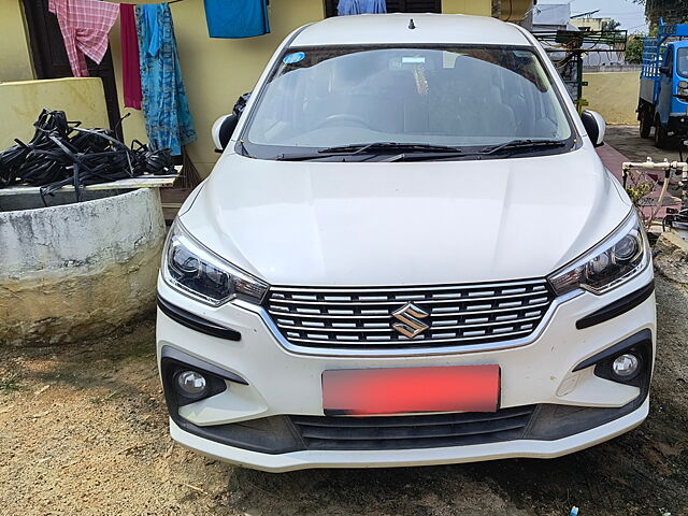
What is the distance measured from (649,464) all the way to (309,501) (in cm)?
133

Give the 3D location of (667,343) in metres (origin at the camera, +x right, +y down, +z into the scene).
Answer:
(1.73, 0.46, 3.41)

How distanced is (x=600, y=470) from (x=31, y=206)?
12.5 ft

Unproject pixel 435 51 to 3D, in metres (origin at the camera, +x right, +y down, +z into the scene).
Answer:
(0.47, -1.06, 3.27)

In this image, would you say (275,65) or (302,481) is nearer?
(302,481)

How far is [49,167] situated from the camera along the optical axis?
4168mm

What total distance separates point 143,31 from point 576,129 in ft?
17.7

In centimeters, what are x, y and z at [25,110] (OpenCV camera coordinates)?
(-302, -140, 604)

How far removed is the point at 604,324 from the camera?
6.71 ft

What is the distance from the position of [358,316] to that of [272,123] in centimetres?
148

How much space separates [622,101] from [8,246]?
17.1 metres

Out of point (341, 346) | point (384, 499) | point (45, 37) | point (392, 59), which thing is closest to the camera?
point (341, 346)

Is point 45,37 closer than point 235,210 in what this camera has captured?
No

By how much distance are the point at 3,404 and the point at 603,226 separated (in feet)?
9.42

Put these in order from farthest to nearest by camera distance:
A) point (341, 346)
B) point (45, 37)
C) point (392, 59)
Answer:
point (45, 37) → point (392, 59) → point (341, 346)

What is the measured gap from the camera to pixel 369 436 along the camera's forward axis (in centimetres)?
203

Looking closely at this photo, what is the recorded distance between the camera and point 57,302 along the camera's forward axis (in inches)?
142

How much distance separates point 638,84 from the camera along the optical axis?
56.2 ft

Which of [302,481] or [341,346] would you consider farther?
[302,481]

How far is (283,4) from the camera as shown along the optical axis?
23.2 ft

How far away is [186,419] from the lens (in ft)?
7.16

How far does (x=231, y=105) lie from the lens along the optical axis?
7.42 m

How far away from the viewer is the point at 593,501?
2287 mm
